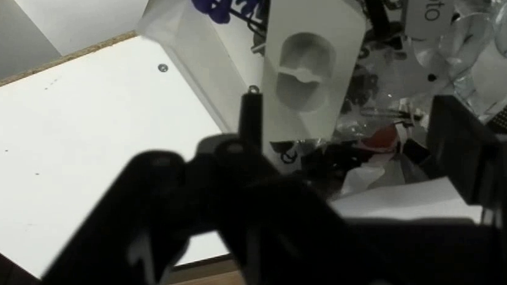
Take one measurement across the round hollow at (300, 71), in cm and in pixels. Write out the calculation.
True size ≈ 2.0 cm
Edges: (282, 68), (330, 76)
Apparent size = √((330 − 282)² + (76 − 68)²) = 49 px
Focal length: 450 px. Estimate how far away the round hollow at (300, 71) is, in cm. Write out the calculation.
Distance from the camera = focal length × true size / apparent size = 450 × 2.0 / 49 = 18.4 cm
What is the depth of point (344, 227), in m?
0.084
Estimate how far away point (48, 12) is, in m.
0.633
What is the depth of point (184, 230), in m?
0.115
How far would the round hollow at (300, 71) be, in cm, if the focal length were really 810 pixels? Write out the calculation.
Distance from the camera = focal length × true size / apparent size = 810 × 2.0 / 49 = 33.1 cm
